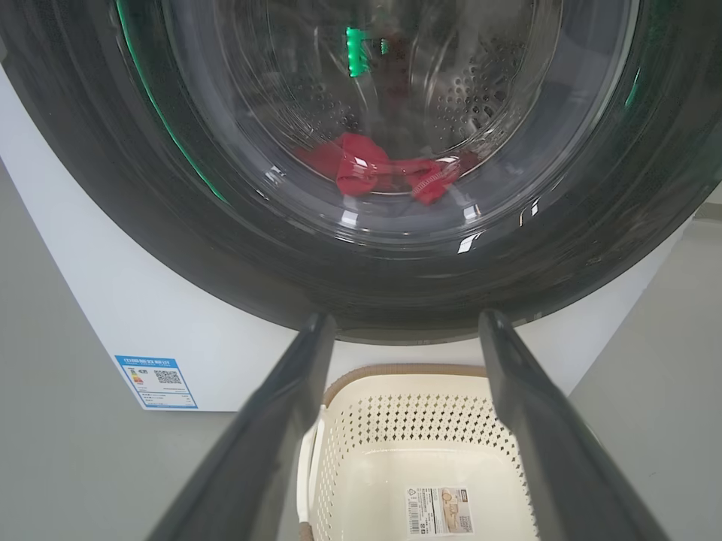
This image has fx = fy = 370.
### Kindly provide the distance between the point at 637,279 and the point at 310,505. [centimetres]
Around 40.7 centimetres

### is the point at 667,311 nearer to camera compared to the point at 637,279
Answer yes or no.
No

### When you look at this photo, can you tell me which of the two, the point at 153,246 or the point at 401,342, is positioned farther away from the camera that took it?
The point at 401,342

### The point at 401,342 is how far from the point at 678,170? [centimetres]
Around 28.0 centimetres

### Estimate the camera's range to the point at 678,170. [centimetres]
Around 25.2 centimetres

